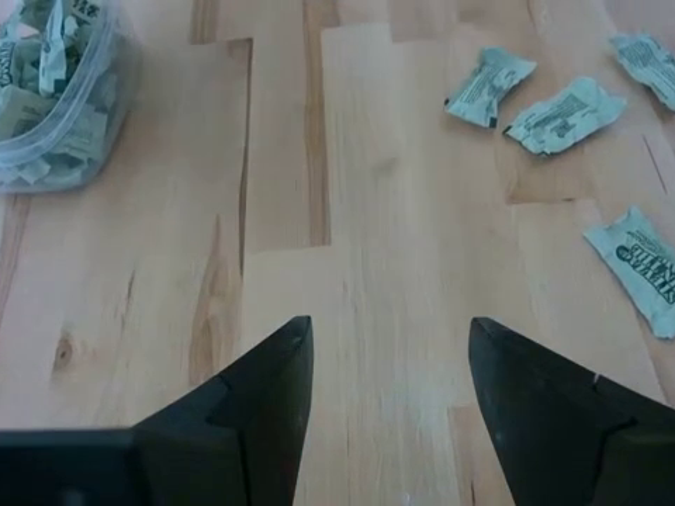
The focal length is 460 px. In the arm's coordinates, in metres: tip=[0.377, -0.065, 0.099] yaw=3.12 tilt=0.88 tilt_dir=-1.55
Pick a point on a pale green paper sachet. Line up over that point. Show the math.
Pale green paper sachet: pixel (561, 120)
Spot straight below the gripper: (388, 414)
Error right in the image ≈ 0.097 m
Error up in the image ≈ 0.144 m
Image right, in the arm's axes = (cos(yaw), sin(yaw)) = (cos(3.12), sin(3.12)) = (-1.000, 0.022)
Image up, in the arm's axes = (-sin(yaw), cos(yaw)) = (-0.022, -1.000)
Move = error right × image right + error up × image up = 0.097 × (-1.000, 0.022) + 0.144 × (-0.022, -1.000) = (-0.100, -0.142) m
Goal = tip + move = (0.377, -0.065) + (-0.100, -0.142) = (0.277, -0.207) m
Distance to move = √((-0.100)² + (-0.142)²) = 0.174 m
Already lined up (within 0.02 m)? 0.174 ≥ 0.02, so no
